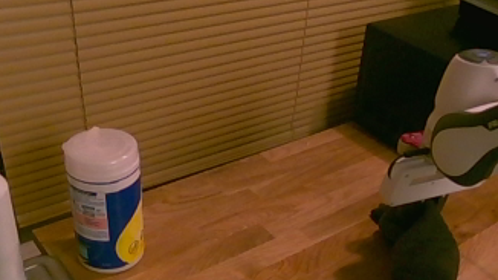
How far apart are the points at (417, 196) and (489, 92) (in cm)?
21.0
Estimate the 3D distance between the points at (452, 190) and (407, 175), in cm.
12.1
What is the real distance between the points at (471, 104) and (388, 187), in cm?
17.9
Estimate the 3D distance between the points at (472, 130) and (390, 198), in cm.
22.5
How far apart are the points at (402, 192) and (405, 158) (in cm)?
5.8
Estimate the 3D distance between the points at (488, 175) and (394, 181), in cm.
18.7
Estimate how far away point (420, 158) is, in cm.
93.6
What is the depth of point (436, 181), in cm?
96.5
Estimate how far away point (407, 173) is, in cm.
92.3
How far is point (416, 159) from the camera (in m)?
0.934
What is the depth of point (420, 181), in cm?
95.3
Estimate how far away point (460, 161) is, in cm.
76.8
